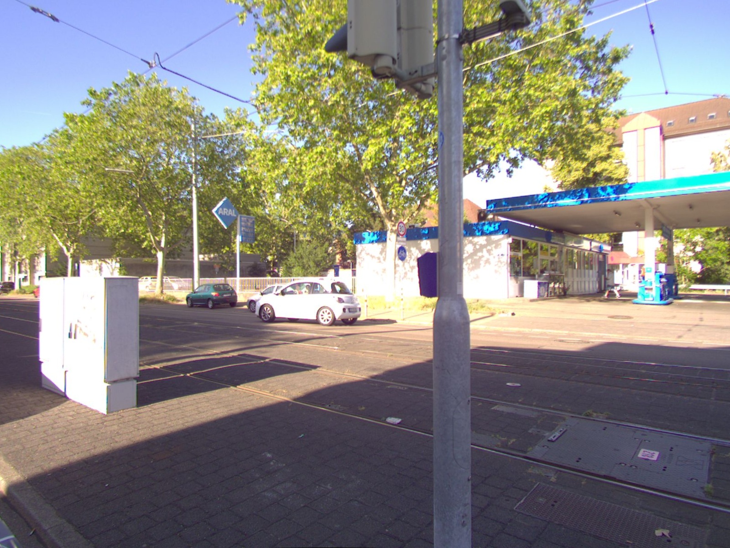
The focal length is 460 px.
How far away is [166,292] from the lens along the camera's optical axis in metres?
35.8

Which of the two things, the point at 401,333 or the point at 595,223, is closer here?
the point at 401,333

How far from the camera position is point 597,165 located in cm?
5122

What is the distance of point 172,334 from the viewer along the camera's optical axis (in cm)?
1123

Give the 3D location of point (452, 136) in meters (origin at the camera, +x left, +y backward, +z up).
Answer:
(-0.36, -1.91, 0.55)

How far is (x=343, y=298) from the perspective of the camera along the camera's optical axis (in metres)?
13.9

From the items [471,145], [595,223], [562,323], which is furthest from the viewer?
[595,223]

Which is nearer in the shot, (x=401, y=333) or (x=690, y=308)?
(x=401, y=333)

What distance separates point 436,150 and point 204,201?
1410 inches

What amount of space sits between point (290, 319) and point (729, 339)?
38.6ft

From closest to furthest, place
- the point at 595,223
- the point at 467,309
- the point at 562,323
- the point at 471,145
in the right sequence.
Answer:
1. the point at 471,145
2. the point at 562,323
3. the point at 467,309
4. the point at 595,223

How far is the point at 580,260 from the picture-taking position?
35.2 m

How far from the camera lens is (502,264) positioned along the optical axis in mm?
23515

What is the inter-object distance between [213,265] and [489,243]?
36231mm

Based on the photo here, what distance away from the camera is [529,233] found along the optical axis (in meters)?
25.8

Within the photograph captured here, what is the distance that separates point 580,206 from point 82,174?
104 ft

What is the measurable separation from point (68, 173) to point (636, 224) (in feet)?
124

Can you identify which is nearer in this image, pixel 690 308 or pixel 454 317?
pixel 454 317

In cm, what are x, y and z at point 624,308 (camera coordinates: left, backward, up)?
(-1063, -1966, -137)

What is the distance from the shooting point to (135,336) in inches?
184

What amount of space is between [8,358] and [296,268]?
2859 cm

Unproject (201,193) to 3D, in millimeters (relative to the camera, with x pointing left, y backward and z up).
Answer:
(11755, -31874, 5586)

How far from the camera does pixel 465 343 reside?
10.0 meters
